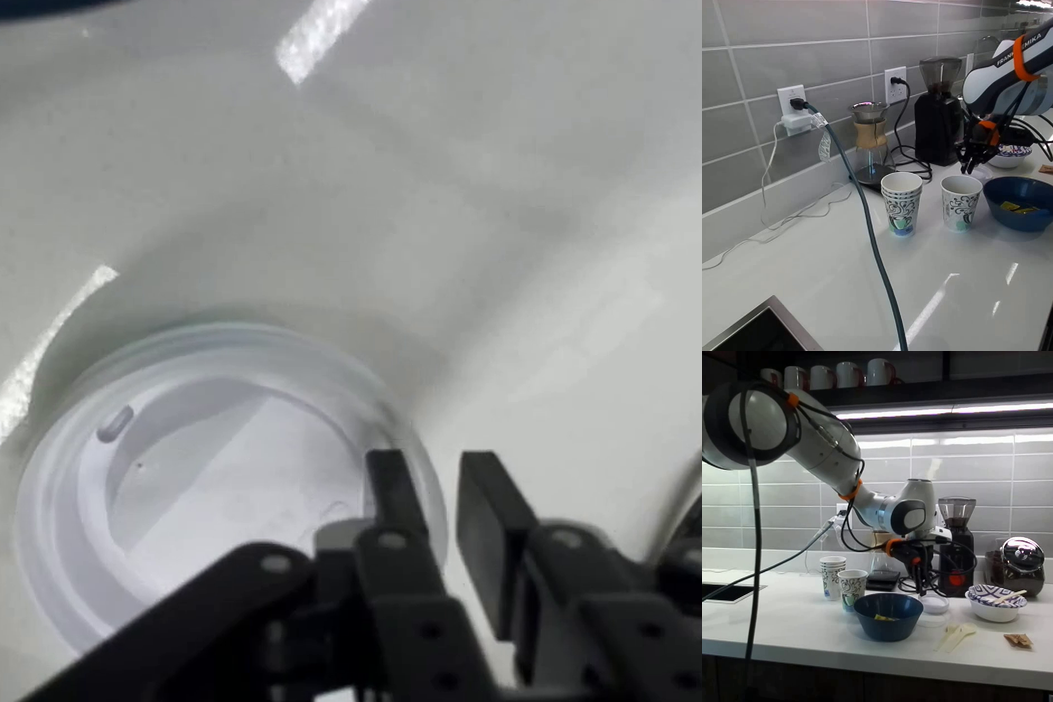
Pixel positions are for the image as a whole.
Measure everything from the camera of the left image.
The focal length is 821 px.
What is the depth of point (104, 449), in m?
0.20
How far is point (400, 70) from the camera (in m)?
0.17
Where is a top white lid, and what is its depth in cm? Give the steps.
Position in the image: (95, 486)
Edge pixels: (17, 523), (387, 411)
Size in pixels = √((387 − 17)² + (523 − 411)²) = 387 px
Actual size ≈ 9.3 cm
Distance from the camera = focal length × actual size / size in pixels = 821 × 9.3 / 387 = 19.7 cm
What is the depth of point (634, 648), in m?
0.09
